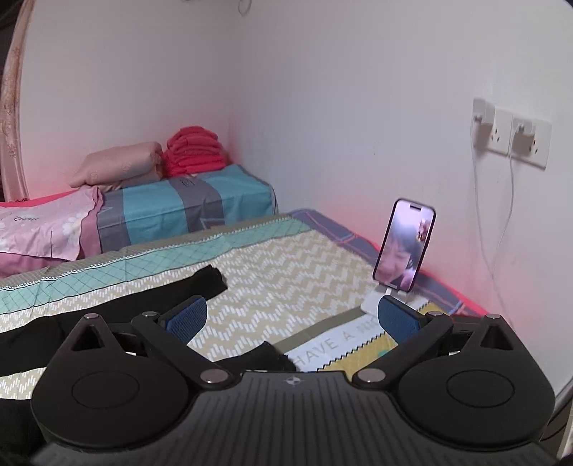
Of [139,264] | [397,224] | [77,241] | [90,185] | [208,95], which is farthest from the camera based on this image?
[208,95]

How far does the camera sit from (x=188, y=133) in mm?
1411

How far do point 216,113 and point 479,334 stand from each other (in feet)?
5.715

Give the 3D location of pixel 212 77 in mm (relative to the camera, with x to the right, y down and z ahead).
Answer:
(-500, -976, 1414)

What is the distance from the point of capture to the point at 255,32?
1.121 m

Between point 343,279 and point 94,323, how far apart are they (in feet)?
1.572

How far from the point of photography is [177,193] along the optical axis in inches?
44.57

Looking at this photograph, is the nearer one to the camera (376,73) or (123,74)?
(376,73)

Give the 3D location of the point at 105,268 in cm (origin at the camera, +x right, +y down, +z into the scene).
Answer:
(-43.4, 7.7, 51.0)

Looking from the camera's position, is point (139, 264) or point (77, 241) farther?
point (77, 241)

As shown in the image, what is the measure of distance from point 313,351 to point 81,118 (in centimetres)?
171.8

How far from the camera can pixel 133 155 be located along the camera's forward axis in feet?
3.727

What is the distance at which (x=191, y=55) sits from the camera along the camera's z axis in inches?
50.71

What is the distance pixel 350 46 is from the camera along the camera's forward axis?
67.5 centimetres

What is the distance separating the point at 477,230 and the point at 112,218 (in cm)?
120.5

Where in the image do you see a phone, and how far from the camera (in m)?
(405, 247), 0.413 m

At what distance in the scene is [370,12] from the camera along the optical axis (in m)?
0.567

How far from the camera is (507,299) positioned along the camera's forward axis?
1.436ft
